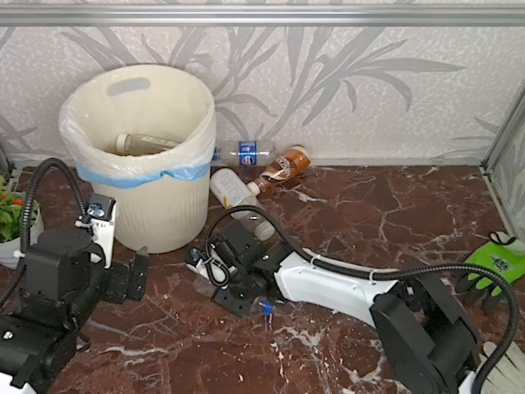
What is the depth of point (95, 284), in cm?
63.2
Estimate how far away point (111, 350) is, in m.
0.940
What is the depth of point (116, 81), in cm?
100.4
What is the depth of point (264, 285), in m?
0.733
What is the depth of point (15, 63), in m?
1.071
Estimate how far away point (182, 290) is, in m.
1.017
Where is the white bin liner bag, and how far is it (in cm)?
(121, 126), 107.5 cm
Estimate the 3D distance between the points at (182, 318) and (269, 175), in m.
0.389
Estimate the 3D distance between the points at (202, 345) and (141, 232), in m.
0.249
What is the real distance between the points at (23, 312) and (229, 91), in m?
0.729
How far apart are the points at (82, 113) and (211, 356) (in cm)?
51.0
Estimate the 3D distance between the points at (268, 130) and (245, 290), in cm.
51.7
